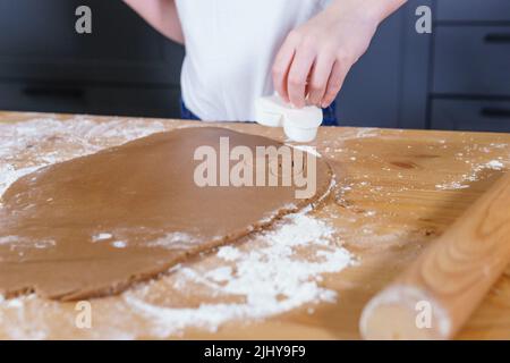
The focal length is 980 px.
### Estimate the camera's range to the white heart cookie cutter.
About 110.5 cm.

### What is the longest measurement of the white heart cookie cutter?
About 7.5 cm.

